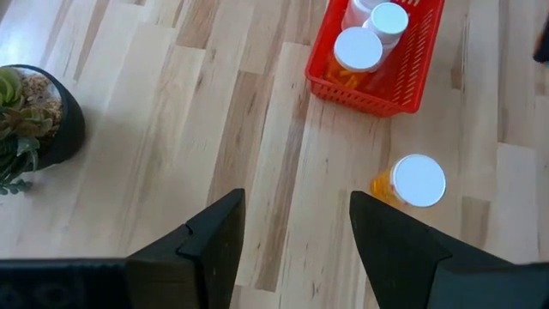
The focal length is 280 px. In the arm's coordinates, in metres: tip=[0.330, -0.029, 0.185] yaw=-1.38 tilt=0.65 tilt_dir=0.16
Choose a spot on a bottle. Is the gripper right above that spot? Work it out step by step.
Bottle: pixel (355, 59)
Going straight down, the gripper lands at: (282, 228)
Gap right in the image ~ 0.065 m
Gap up in the image ~ 0.147 m
Image right, in the arm's axes = (cos(yaw), sin(yaw)) = (cos(-1.38), sin(-1.38)) = (0.190, -0.982)
Image up, in the arm's axes = (-sin(yaw), cos(yaw)) = (0.982, 0.190)
Move = gap right * image right + gap up * image up = 0.065 * (0.190, -0.982) + 0.147 * (0.982, 0.190) = (0.157, -0.036) m
Target = tip + move = (0.330, -0.029) + (0.157, -0.036) = (0.487, -0.065) m
Distance to move = sqrt(0.157**2 + (-0.036)**2) = 0.161 m
Lined up (within 0.02 m)? 0.161 >= 0.02, so no
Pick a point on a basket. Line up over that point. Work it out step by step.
Basket: pixel (386, 90)
Going straight down, the gripper lands at: (282, 228)
Gap right in the image ~ 0.121 m
Gap up in the image ~ 0.155 m
Image right, in the arm's axes = (cos(yaw), sin(yaw)) = (cos(-1.38), sin(-1.38)) = (0.190, -0.982)
Image up, in the arm's axes = (-sin(yaw), cos(yaw)) = (0.982, 0.190)
Move = gap right * image right + gap up * image up = 0.121 * (0.190, -0.982) + 0.155 * (0.982, 0.190) = (0.175, -0.089) m
Target = tip + move = (0.330, -0.029) + (0.175, -0.089) = (0.505, -0.118) m
Distance to move = sqrt(0.175**2 + (-0.089)**2) = 0.196 m
Lined up before moving (within 0.02 m)? 0.196 >= 0.02, so no
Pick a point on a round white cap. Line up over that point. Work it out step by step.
Round white cap: pixel (388, 25)
Going straight down, the gripper lands at: (282, 228)
Gap right in the image ~ 0.097 m
Gap up in the image ~ 0.182 m
Image right, in the arm's axes = (cos(yaw), sin(yaw)) = (cos(-1.38), sin(-1.38)) = (0.190, -0.982)
Image up, in the arm's axes = (-sin(yaw), cos(yaw)) = (0.982, 0.190)
Move = gap right * image right + gap up * image up = 0.097 * (0.190, -0.982) + 0.182 * (0.982, 0.190) = (0.197, -0.061) m
Target = tip + move = (0.330, -0.029) + (0.197, -0.061) = (0.527, -0.090) m
Distance to move = sqrt(0.197**2 + (-0.061)**2) = 0.206 m
Lined up before moving (within 0.02 m)? 0.206 >= 0.02, so no
